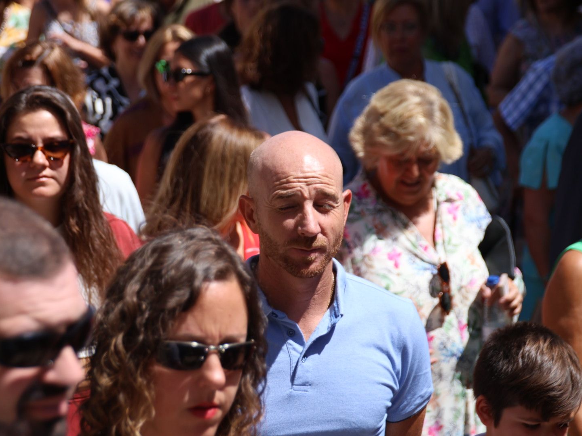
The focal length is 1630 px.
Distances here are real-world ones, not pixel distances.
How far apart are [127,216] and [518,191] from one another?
4.80 metres

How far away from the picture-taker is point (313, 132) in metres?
10.1

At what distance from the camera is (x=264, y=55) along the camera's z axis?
9976 millimetres

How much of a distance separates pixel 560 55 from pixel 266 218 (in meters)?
4.16

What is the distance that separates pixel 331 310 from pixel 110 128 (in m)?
5.53

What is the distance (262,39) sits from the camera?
994cm

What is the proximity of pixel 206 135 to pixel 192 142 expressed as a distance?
9cm

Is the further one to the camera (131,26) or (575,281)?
(131,26)

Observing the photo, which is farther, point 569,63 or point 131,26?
point 131,26

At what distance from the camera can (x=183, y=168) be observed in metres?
7.22

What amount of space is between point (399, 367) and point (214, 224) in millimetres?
1826

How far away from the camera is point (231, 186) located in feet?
23.0

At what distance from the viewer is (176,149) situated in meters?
7.40

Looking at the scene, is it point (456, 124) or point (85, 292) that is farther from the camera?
point (456, 124)

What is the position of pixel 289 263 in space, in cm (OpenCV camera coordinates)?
(0, 14, 517)

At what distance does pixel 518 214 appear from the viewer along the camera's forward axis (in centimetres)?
1230

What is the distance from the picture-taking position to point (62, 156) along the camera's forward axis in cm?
681

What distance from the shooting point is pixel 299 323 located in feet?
17.2

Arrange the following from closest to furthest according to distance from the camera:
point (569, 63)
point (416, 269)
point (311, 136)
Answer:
point (311, 136), point (416, 269), point (569, 63)

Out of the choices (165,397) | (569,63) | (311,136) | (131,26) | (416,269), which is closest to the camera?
(165,397)

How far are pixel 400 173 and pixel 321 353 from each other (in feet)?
6.89

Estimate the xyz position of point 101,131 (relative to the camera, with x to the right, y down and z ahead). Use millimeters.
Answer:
(-1342, -612, 11522)

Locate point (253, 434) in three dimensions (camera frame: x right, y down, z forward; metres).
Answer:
(-0.10, 0.57, 4.26)
